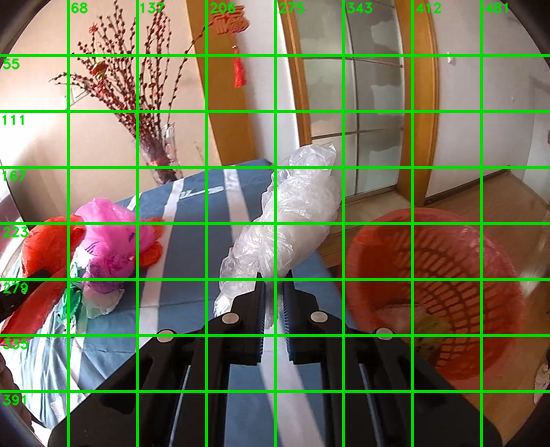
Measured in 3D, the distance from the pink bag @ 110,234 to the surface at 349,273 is 0.312 m.
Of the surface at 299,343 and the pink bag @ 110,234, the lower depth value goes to the surface at 299,343.
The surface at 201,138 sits 0.802 m from the camera.
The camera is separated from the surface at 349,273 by 0.223 m.
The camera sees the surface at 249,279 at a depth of 0.114 m.
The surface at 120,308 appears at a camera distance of 0.204 m.
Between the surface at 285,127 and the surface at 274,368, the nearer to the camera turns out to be the surface at 274,368.
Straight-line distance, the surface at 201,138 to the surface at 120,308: 0.765 m.
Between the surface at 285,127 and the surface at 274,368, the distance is 0.901 m.
